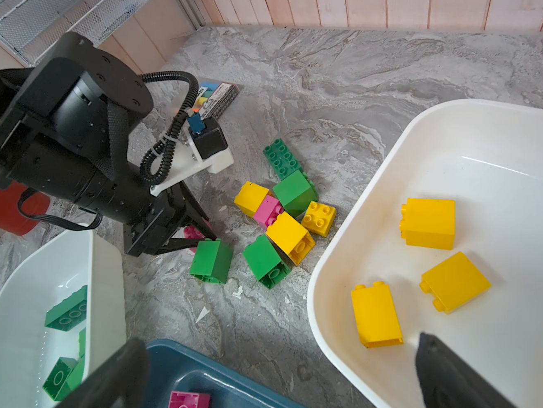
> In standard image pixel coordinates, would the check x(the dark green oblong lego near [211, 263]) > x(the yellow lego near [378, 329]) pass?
no
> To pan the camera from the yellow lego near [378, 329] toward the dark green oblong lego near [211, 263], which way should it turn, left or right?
left
